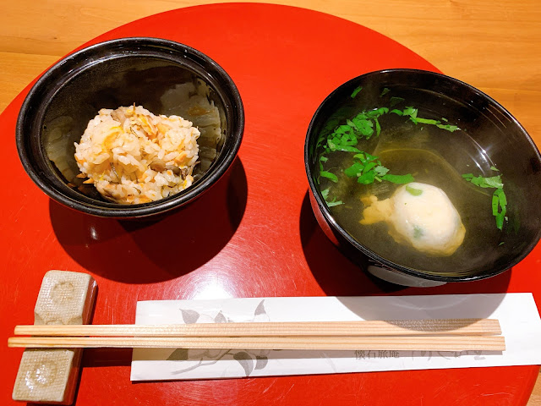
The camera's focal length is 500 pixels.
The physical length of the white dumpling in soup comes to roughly 5.6cm.
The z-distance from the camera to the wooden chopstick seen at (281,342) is 24.1cm.
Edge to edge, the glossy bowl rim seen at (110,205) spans 10.8cm.
